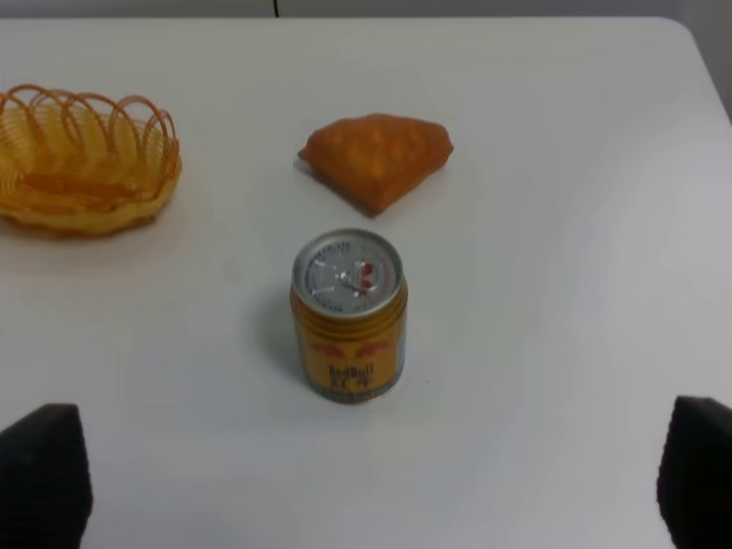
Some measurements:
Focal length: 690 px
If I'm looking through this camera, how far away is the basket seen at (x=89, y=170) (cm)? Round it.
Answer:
about 52 centimetres
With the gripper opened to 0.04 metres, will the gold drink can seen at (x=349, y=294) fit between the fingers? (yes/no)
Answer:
no
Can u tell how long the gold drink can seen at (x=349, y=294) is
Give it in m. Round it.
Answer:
about 0.10 metres
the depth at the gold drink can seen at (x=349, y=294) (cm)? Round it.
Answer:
about 36 centimetres
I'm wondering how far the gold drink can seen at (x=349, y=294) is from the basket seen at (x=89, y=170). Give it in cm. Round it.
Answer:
about 27 centimetres
